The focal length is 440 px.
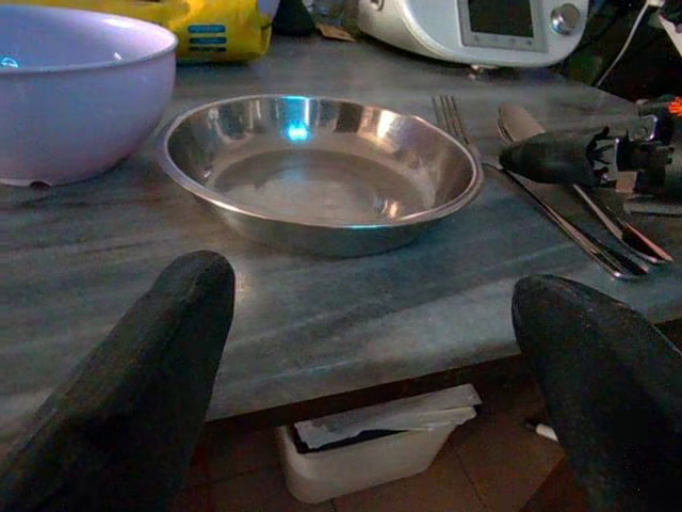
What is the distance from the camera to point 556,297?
0.279ft

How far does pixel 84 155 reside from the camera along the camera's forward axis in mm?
186

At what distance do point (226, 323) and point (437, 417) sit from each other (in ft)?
2.14

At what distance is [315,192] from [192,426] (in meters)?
0.17

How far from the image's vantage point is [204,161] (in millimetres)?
220

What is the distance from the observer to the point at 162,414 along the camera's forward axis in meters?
0.06

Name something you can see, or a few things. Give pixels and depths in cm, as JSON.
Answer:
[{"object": "dish", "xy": [319, 166], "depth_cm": 24.7}]

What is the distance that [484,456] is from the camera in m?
0.89

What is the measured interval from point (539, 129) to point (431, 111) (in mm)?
99

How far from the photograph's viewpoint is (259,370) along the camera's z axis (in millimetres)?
138

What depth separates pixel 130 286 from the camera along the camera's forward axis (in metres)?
0.16

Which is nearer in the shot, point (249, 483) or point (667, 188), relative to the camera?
point (667, 188)

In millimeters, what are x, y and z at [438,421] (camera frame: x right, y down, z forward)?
(148, 264, 682)

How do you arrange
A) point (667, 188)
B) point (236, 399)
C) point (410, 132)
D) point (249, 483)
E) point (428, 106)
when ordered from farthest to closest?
point (249, 483) → point (428, 106) → point (410, 132) → point (667, 188) → point (236, 399)

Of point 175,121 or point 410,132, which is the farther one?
point 410,132

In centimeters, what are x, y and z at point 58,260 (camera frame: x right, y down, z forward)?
(-11.1, 0.2, 16.4)

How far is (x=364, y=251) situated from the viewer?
0.590 feet

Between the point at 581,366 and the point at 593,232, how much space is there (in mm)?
184
